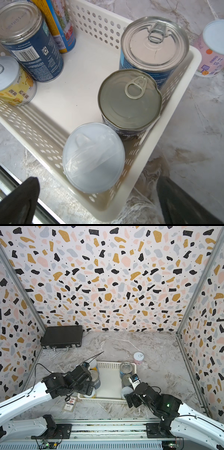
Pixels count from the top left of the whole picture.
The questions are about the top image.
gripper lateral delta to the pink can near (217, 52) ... right by 0.20 m
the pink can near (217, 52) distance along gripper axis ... 0.17 m
